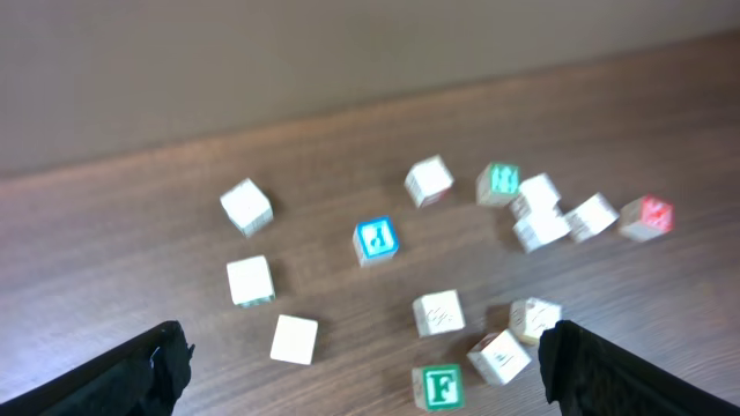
You're looking through the wrist camera. How would you move to aim straight at the green-framed cube @ (437, 379), in centimetres?
=> It needs 5.0 cm to the right and 16.8 cm down.
